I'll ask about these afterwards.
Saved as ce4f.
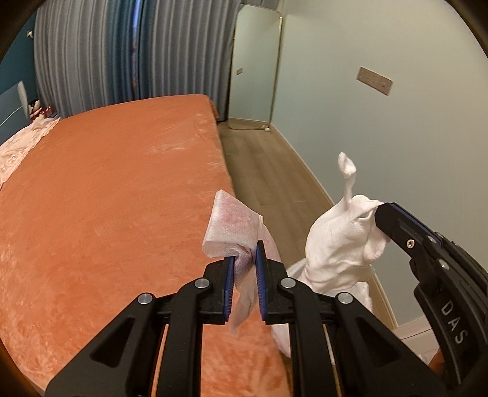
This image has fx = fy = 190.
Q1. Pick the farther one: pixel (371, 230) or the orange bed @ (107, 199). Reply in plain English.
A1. The orange bed @ (107, 199) lies farther out.

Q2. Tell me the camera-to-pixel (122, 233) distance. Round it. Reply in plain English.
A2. Estimated at 40 centimeters.

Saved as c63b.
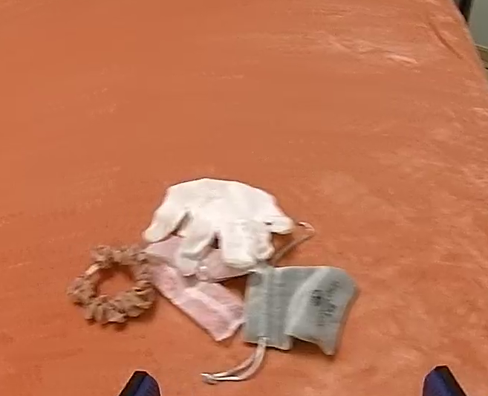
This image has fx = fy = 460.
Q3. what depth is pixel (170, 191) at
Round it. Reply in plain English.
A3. Depth: 42 centimeters.

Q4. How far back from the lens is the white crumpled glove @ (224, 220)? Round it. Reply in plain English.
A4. Close to 39 centimeters.

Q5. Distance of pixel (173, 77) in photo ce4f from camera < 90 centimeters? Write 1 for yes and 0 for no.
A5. 0

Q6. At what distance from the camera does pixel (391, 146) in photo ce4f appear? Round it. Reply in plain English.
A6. Approximately 70 centimeters.

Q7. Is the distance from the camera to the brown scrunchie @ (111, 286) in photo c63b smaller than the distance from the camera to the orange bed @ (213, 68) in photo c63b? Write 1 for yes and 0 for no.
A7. 1

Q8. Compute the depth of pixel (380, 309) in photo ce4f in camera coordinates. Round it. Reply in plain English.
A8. Somewhere near 70 centimeters.

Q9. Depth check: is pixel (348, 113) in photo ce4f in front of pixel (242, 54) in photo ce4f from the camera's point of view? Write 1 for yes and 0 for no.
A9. 1

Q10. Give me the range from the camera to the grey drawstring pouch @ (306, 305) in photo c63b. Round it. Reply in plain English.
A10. Depth: 33 centimeters.

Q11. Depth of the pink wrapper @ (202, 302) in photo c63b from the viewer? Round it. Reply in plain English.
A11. It's about 35 centimeters away.

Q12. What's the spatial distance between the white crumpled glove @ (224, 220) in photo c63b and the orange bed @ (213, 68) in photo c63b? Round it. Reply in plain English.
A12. Approximately 31 centimeters.

